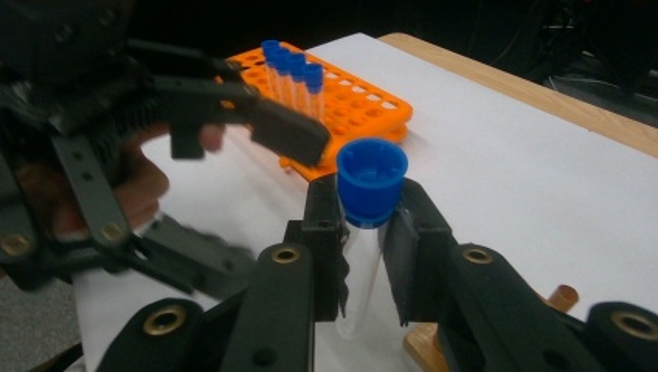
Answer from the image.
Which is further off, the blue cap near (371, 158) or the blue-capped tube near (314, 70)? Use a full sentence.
Of the blue cap near (371, 158) and the blue-capped tube near (314, 70), the one farther from the camera is the blue-capped tube.

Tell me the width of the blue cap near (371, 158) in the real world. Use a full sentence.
A gripper closing on the blue cap near (371, 158) needs an opening of about 1.3 cm.

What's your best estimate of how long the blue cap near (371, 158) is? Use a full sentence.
The estimated length of the blue cap near (371, 158) is 2.0 cm.

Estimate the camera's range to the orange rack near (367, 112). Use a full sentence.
Measured from the camera, the orange rack near (367, 112) is 33.3 cm away.

